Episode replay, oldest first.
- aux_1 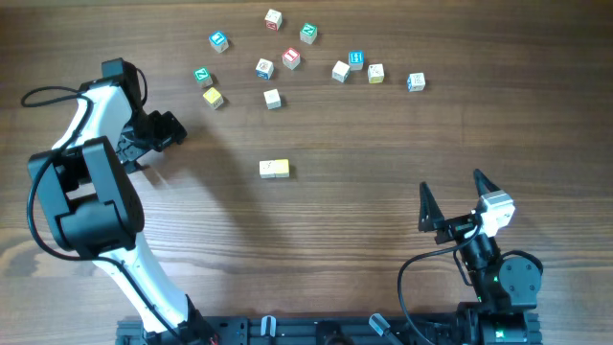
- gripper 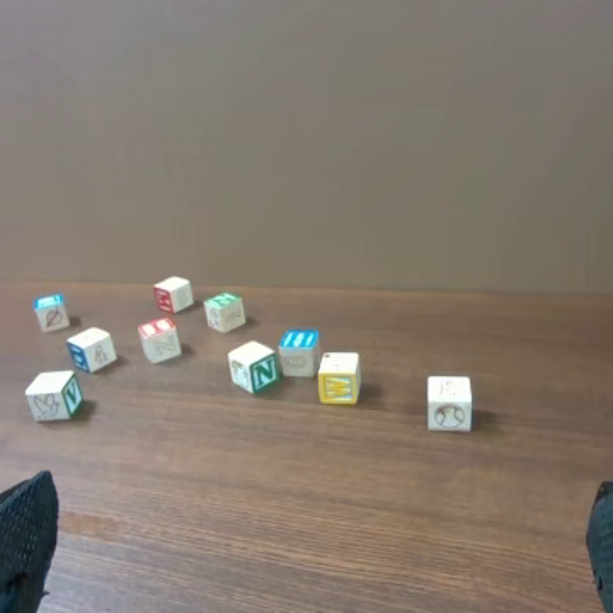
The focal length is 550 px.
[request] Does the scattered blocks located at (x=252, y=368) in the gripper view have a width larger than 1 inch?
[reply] Yes.
